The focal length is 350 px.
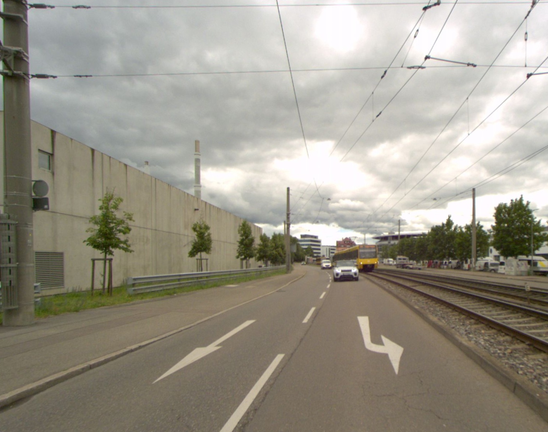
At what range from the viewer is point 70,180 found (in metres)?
19.7

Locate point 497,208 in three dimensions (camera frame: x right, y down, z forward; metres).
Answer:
(24.94, -1.19, 35.49)

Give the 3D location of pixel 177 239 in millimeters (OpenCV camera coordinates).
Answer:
(-7143, 2047, 30509)

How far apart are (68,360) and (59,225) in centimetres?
1333

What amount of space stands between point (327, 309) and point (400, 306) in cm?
246

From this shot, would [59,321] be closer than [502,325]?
No

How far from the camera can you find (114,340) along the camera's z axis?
8546 millimetres

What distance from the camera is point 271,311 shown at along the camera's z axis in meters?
12.1

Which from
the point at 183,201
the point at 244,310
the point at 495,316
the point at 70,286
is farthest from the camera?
the point at 183,201

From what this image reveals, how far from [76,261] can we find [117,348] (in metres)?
13.2

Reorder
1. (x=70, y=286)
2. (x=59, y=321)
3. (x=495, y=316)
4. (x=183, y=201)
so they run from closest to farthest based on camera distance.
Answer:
(x=495, y=316) → (x=59, y=321) → (x=70, y=286) → (x=183, y=201)

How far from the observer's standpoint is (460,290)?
1468 cm

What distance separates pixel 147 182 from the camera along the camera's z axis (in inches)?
1044

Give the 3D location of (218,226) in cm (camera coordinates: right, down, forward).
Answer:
(-536, 130, 4080)

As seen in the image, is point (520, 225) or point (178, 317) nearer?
point (178, 317)

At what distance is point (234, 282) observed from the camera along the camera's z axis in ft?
80.7

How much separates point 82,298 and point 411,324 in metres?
15.2

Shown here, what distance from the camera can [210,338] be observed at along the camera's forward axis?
8.40 metres

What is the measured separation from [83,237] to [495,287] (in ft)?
69.2

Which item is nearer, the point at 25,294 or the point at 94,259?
the point at 25,294

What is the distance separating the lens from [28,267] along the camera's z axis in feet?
32.5

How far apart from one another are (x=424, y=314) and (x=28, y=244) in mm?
9772

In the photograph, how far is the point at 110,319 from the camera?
11063mm
